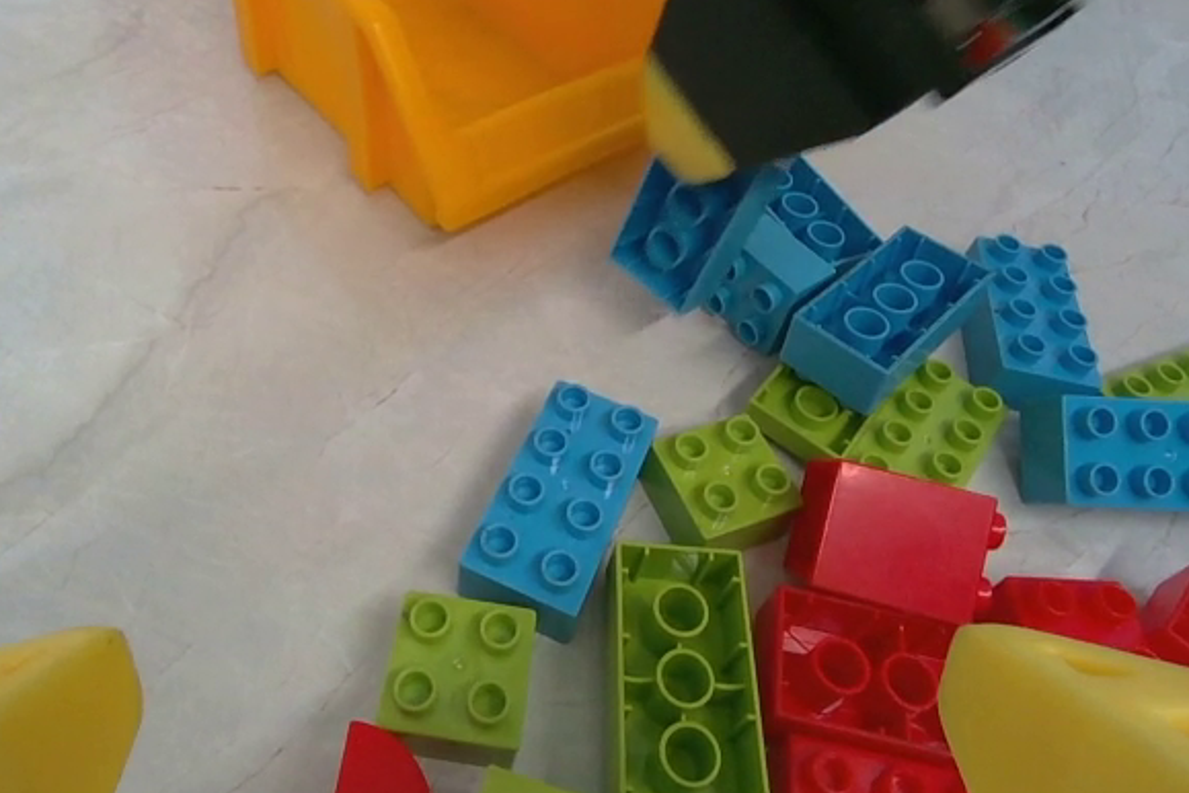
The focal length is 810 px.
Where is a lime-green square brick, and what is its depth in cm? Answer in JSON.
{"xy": [719, 487], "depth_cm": 21.2}
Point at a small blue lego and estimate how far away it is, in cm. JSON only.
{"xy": [537, 547], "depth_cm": 20.0}
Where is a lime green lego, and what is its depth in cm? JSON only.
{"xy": [458, 662], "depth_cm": 18.0}
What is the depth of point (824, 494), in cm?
20.0
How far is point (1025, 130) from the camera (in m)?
0.37
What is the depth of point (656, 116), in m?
0.21
